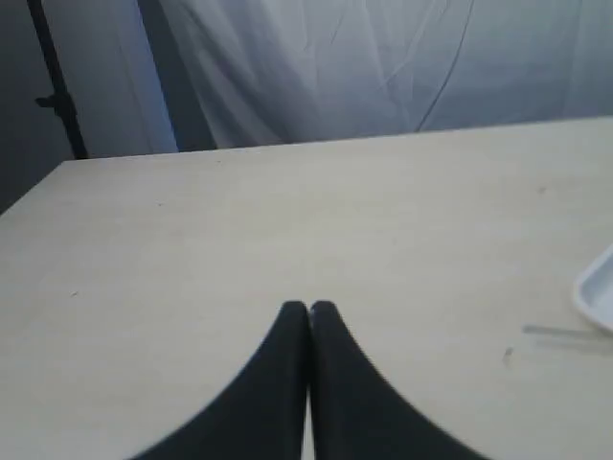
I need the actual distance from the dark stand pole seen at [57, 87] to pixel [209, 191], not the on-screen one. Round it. My estimate is 0.37 m.
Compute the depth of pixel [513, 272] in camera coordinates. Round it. I'd estimate 0.40 m.
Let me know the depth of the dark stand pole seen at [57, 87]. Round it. The depth is 0.76 m.
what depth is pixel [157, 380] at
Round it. 0.34 m or so.
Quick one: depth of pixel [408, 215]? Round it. Pixel [408, 215] sits about 0.49 m away.
